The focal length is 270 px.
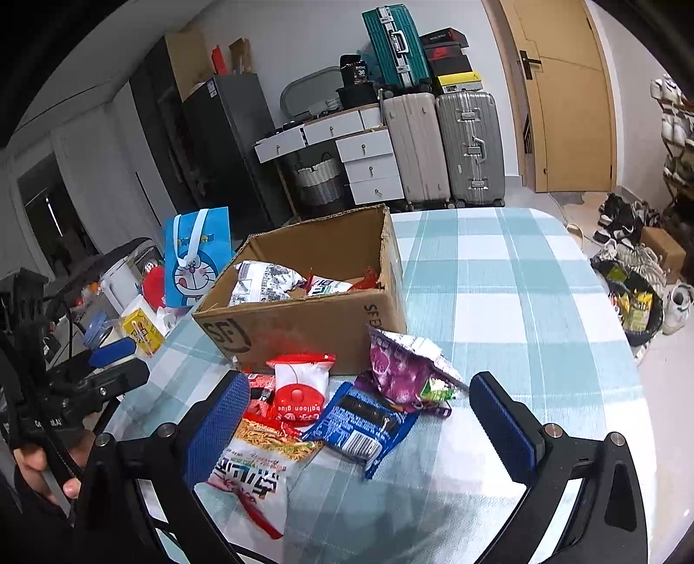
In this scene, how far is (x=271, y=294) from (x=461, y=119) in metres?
1.781

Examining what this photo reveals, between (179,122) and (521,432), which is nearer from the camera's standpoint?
(521,432)

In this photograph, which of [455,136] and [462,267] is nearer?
[462,267]

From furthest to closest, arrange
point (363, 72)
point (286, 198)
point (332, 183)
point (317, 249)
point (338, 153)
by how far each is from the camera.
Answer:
point (286, 198) > point (332, 183) > point (338, 153) > point (363, 72) > point (317, 249)

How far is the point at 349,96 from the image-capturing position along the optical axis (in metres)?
1.543

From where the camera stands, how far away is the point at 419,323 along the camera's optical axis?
316 mm

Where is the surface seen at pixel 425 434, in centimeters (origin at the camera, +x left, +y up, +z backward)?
(-5.8, -12.0, -20.8)

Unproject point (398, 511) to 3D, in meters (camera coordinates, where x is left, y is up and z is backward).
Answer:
(-0.030, -0.168, -0.159)

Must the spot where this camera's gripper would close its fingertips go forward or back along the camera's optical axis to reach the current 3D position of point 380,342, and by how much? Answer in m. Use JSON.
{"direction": "forward", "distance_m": 0.084}

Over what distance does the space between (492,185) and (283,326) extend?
6.374ft

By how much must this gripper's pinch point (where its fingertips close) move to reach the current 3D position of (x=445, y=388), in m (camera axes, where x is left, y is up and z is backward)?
(-0.064, -0.031, -0.058)

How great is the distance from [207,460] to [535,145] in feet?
8.750

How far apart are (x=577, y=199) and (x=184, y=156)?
4.017 metres

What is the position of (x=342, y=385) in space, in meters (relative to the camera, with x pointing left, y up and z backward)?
(0.018, -0.087, -0.255)

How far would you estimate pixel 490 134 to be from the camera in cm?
139.7

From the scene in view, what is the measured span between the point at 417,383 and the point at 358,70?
2039mm

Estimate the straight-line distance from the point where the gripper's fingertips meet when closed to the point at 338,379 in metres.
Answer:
0.164

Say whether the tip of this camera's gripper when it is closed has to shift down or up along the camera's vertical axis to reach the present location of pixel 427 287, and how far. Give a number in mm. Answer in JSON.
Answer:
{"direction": "up", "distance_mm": 52}

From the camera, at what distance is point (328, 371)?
259 mm

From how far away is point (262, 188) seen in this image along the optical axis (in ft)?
7.474

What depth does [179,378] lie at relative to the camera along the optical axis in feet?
1.161

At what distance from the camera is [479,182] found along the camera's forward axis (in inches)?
64.93

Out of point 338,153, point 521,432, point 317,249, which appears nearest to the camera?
point 521,432

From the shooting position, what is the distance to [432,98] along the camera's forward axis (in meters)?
1.363

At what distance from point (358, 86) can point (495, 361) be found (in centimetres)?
201.0

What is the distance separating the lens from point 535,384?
8.16 inches

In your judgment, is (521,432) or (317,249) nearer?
(521,432)
